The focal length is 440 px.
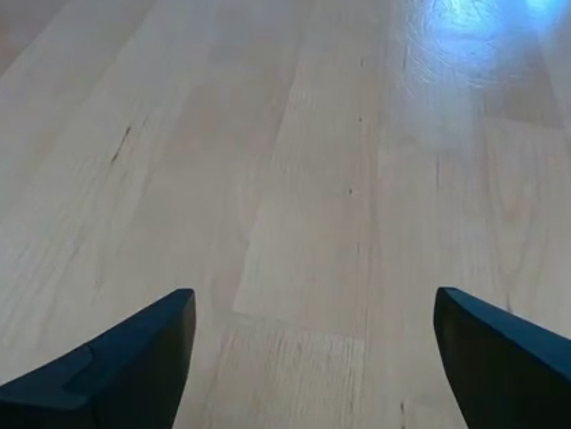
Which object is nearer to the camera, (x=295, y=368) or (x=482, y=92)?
(x=295, y=368)

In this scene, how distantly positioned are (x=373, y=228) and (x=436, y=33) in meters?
0.16

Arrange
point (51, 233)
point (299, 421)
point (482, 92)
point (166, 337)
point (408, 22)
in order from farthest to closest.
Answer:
point (408, 22), point (482, 92), point (51, 233), point (299, 421), point (166, 337)

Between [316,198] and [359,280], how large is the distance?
4.1 centimetres

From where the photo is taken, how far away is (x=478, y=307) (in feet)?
0.30

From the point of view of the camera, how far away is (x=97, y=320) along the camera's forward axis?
0.15 metres

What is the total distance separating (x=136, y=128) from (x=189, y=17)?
9.9 centimetres

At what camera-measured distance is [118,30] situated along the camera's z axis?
24.8cm

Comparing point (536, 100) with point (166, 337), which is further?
point (536, 100)

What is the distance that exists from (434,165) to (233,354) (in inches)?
5.01

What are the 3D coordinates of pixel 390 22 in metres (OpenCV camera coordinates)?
(0.065, -0.119, 0.281)

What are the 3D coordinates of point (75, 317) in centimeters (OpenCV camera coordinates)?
(-7.1, 3.5, 14.6)

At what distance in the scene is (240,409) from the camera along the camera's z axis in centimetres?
13.5

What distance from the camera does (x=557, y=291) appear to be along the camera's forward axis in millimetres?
174

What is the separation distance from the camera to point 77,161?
7.39 inches

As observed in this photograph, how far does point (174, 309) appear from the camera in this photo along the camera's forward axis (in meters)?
0.09

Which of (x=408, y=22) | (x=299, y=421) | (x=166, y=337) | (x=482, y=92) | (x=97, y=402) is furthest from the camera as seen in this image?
(x=408, y=22)

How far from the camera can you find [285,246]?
0.17 metres

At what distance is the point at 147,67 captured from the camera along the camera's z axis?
0.754 ft

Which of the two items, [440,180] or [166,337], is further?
[440,180]

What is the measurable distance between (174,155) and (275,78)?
2.93 inches

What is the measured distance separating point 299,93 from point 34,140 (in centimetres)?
12.7

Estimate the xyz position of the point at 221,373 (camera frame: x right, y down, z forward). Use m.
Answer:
(-0.021, 0.051, 0.140)
